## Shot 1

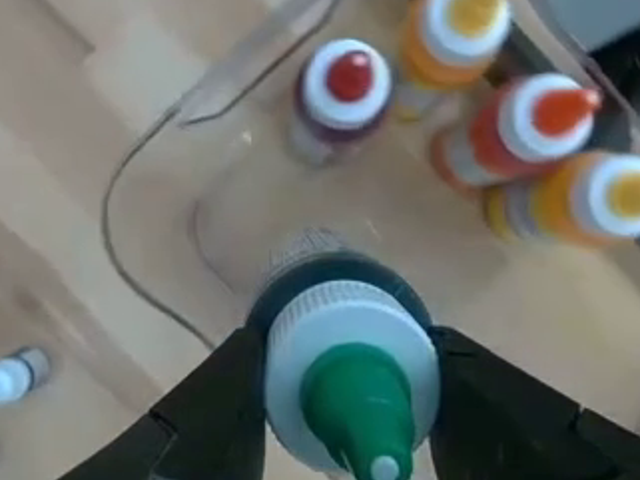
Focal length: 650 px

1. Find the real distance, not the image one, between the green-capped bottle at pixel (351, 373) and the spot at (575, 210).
Looks like 16.3 cm.
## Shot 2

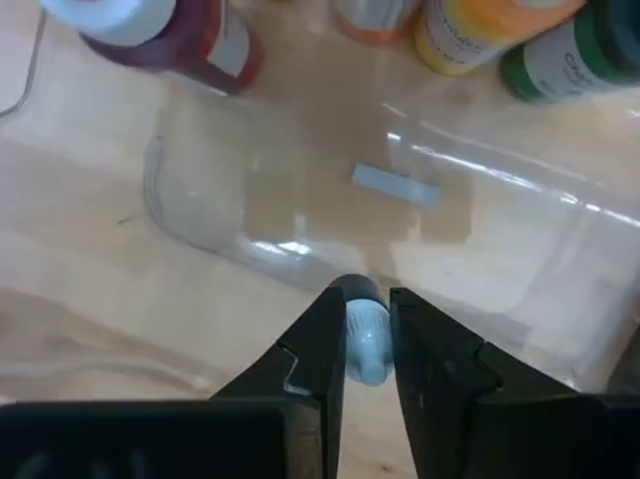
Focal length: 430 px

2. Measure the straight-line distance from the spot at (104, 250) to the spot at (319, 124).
roughly 11.8 cm
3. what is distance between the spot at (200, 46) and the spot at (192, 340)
Around 14.3 cm, point to point.
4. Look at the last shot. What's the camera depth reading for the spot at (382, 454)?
Estimated at 22.1 cm.
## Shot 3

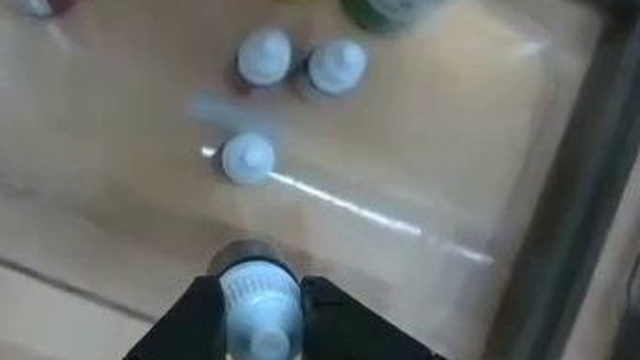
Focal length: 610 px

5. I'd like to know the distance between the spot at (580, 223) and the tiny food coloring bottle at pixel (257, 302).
I get 19.3 cm.
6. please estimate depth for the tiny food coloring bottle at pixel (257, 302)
10.1 cm.
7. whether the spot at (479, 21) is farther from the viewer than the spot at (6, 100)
yes
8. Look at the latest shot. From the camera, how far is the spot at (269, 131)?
Maybe 24.8 cm.
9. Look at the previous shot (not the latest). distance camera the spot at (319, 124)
About 19.0 cm.
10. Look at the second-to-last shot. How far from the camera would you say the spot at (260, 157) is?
19.4 cm.
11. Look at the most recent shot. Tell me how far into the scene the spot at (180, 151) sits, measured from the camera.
The camera is 23.9 cm from the spot at (180, 151).
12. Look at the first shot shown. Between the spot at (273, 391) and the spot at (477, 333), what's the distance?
Roughly 23.9 cm in a straight line.
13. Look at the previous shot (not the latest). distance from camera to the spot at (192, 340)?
Estimated at 21.5 cm.
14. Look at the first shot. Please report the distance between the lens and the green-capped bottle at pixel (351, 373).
Its depth is about 8.6 cm.
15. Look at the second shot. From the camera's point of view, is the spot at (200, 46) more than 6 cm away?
yes
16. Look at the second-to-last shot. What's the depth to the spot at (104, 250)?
Close to 20.8 cm.
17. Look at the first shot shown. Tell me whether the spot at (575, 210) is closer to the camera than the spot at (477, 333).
yes
